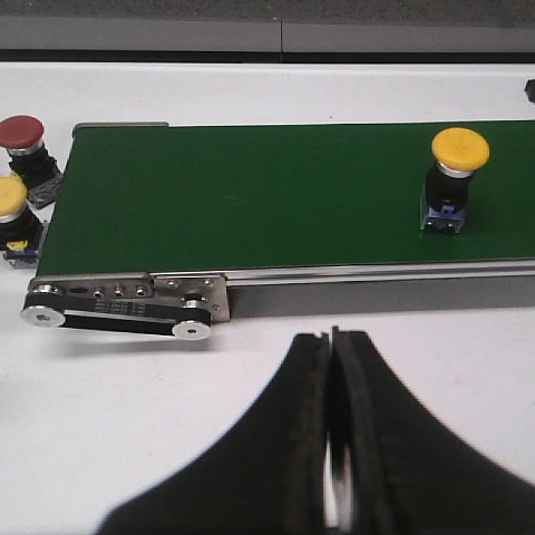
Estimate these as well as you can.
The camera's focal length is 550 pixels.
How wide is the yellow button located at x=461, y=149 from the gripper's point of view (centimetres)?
3.6 cm
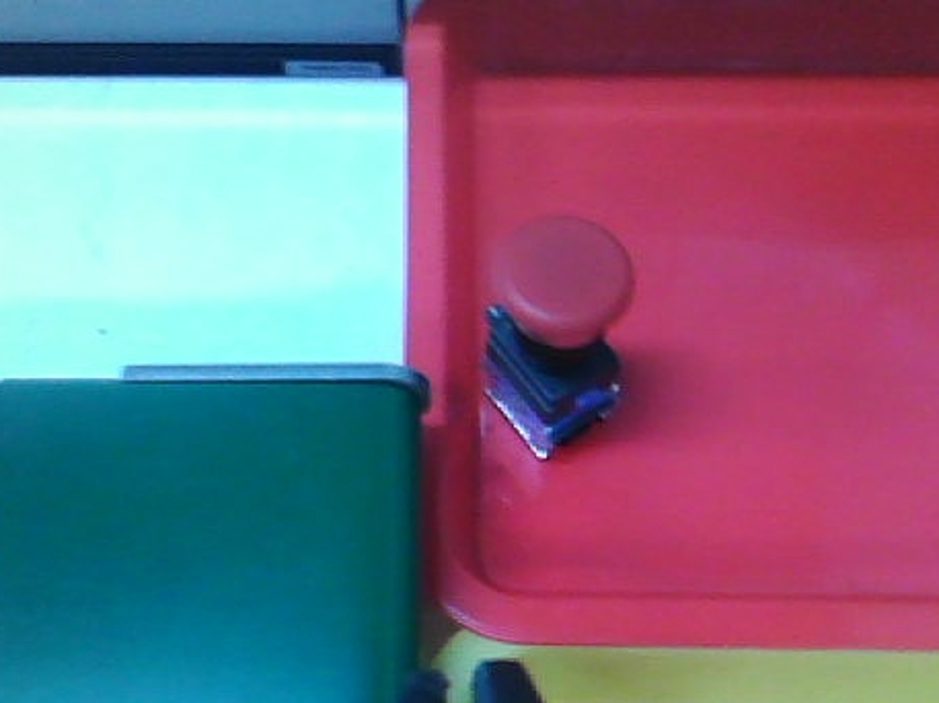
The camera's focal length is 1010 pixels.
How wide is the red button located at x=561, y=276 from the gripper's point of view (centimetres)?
3.7 cm
